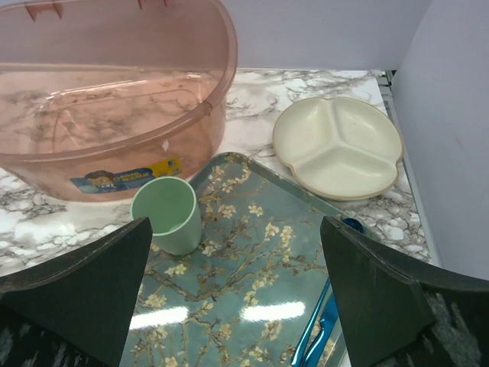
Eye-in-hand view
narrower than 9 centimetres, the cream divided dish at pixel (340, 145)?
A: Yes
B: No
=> B
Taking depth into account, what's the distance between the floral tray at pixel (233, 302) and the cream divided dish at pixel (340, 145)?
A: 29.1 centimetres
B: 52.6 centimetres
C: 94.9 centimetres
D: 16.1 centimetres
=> A
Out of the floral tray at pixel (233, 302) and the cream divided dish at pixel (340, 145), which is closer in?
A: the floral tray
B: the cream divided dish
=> A
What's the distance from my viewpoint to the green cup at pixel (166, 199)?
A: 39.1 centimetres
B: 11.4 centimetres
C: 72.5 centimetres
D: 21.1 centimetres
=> A
